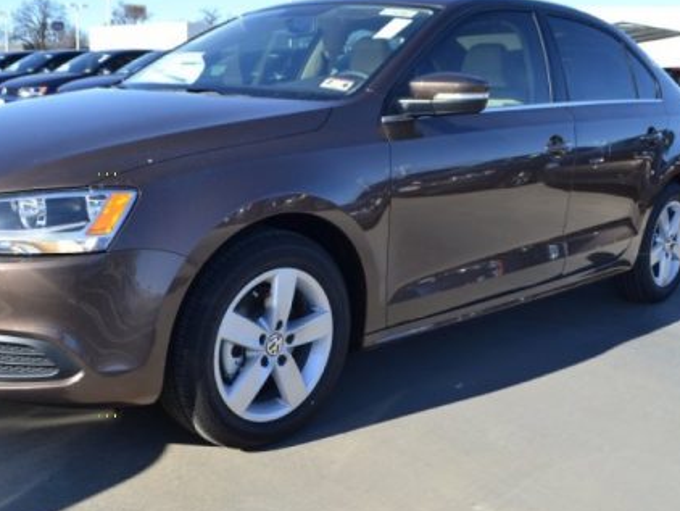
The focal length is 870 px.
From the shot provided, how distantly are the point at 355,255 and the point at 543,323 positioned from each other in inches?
74.9

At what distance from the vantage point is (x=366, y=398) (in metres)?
3.56

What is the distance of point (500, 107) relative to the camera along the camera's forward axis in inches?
151

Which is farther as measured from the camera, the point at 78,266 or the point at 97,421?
the point at 97,421

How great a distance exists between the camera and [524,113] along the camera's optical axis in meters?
3.91

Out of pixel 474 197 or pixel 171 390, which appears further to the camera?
pixel 474 197

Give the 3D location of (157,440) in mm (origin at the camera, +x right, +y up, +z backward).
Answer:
(-647, -655, -3073)

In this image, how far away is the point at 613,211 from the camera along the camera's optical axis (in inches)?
179

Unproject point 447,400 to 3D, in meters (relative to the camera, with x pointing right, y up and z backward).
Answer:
(0.43, -0.59, -3.60)

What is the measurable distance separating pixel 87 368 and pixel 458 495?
49.0 inches

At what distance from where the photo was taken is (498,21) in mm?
3975

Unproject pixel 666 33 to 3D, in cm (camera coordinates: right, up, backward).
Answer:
(761, 520, -2077)

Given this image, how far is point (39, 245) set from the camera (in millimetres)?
2521

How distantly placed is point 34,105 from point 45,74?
12.8 metres

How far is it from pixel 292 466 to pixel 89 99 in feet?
5.55

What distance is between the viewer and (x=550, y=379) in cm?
392

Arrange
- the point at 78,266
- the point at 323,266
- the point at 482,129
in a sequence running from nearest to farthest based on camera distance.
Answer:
the point at 78,266
the point at 323,266
the point at 482,129

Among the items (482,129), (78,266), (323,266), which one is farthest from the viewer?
(482,129)

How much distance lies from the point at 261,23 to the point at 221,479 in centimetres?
224

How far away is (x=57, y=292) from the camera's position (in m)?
2.52

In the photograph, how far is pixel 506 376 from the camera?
3914 millimetres

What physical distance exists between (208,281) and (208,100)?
0.84m

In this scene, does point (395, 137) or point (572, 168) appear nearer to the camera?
point (395, 137)
